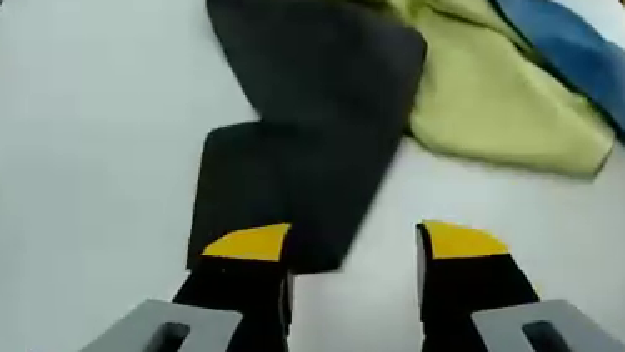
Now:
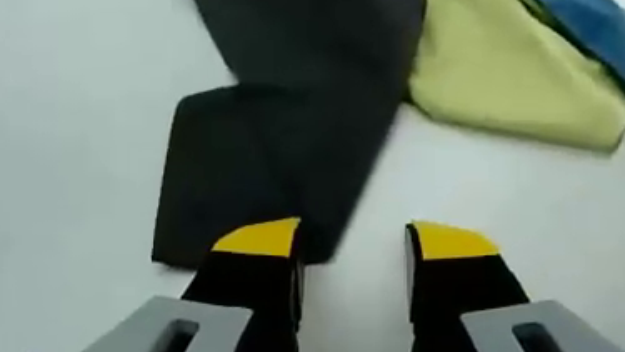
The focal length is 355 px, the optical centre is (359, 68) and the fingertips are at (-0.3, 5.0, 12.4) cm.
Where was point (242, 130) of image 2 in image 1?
[263, 161]
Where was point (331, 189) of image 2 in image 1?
[342, 214]
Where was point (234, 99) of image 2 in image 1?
[257, 135]
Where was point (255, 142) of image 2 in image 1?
[275, 172]
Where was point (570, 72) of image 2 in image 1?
[556, 108]
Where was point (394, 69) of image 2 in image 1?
[397, 106]
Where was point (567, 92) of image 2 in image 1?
[553, 126]
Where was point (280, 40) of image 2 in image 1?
[297, 81]
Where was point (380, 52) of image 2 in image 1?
[385, 91]
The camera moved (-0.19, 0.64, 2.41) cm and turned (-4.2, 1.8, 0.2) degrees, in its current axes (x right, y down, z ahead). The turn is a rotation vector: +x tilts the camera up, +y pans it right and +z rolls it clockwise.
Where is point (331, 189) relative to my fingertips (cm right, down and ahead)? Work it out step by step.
Same point in image 1: (342, 214)
Lens distortion: small
With the camera's turn undone = (342, 214) rotated by (4.2, -1.8, -0.2) degrees = (332, 185)
Shift in y = 185 - 189 = -4 px, too small to triangulate
Depth by eye: about 13.3 cm
Right of the camera: about -1.1 cm
Down from the camera: about 4.7 cm
Offset = (right, down, depth) - fingertips = (-1.1, 4.7, 13.3) - (-0.3, 5.0, 12.4) = (-0.8, -0.3, 0.9) cm
Between the fingers? maybe
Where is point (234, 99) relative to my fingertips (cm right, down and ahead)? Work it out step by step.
Same point in image 1: (257, 135)
Lens distortion: too large to triangulate
Depth by eye: about 16.1 cm
Right of the camera: about -6.0 cm
Down from the camera: about 1.5 cm
Offset = (right, down, depth) - fingertips = (-6.0, 1.5, 16.1) - (-0.3, 5.0, 12.4) = (-5.7, -3.5, 3.7) cm
Between the fingers? no
